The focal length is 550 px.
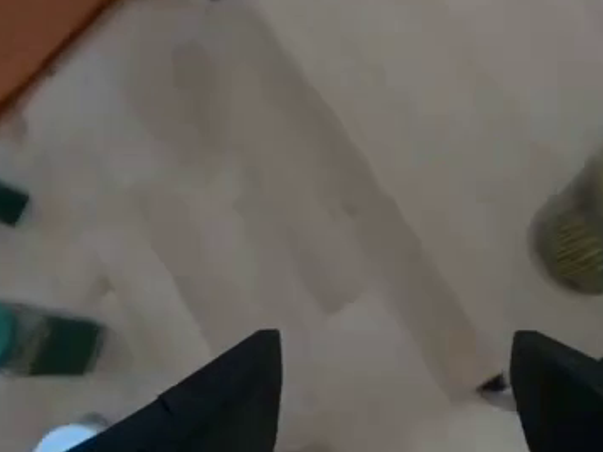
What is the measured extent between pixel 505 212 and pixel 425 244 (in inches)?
1.61

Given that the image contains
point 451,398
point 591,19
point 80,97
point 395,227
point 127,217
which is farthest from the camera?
point 80,97

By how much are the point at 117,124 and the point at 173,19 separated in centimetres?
10.4

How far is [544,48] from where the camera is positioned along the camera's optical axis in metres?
0.274

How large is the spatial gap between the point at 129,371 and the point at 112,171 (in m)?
0.162

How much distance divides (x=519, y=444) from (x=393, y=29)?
0.281 m

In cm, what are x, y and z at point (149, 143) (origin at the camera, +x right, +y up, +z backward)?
(-12.3, 6.7, -46.3)

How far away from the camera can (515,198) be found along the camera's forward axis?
0.838 ft

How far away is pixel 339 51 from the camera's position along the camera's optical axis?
0.958 feet

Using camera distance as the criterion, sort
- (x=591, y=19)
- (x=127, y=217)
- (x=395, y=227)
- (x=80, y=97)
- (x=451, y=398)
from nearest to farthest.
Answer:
(x=591, y=19), (x=451, y=398), (x=395, y=227), (x=127, y=217), (x=80, y=97)

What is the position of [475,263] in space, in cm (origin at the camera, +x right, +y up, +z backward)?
(8.2, -1.7, -25.1)

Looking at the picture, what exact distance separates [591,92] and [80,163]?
1.263 ft

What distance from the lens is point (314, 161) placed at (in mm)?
435

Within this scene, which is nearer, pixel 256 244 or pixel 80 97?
pixel 256 244

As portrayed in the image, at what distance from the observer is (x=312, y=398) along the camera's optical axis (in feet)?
1.275

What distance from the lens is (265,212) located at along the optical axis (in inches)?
16.97

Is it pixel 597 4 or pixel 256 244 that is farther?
pixel 256 244

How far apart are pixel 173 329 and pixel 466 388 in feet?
0.724

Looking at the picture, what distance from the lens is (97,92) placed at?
484 mm

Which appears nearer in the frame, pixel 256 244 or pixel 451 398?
pixel 451 398

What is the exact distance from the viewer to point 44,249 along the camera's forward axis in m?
0.454

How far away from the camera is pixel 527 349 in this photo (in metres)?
0.093

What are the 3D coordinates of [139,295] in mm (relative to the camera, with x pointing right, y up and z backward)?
(-124, -54, -431)
